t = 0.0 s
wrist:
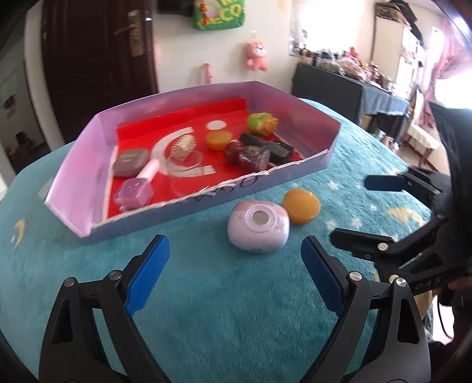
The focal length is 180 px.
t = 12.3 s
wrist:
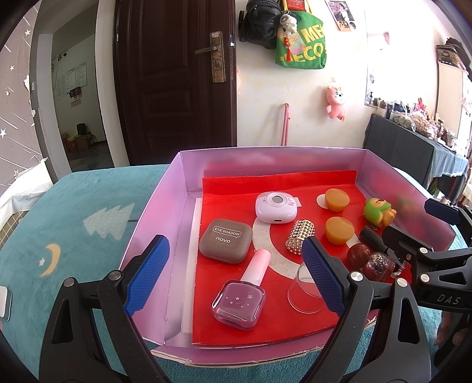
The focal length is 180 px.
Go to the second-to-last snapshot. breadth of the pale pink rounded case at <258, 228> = 50 mm
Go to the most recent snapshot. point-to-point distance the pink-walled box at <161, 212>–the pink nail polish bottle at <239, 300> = 106 mm
